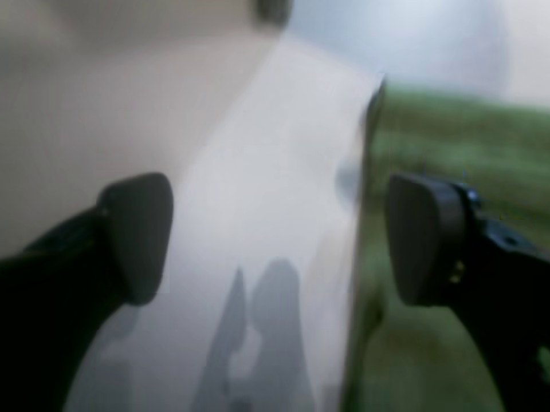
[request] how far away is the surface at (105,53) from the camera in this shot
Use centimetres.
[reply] 25.4 centimetres.
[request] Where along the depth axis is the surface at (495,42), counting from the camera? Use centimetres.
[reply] 24.4 centimetres.
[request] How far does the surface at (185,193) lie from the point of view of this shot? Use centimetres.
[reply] 21.4 centimetres.
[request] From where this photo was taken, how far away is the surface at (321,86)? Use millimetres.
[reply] 236 millimetres.
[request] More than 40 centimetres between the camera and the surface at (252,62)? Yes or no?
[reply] No.
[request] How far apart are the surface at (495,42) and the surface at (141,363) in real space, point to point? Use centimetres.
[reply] 34.6 centimetres.
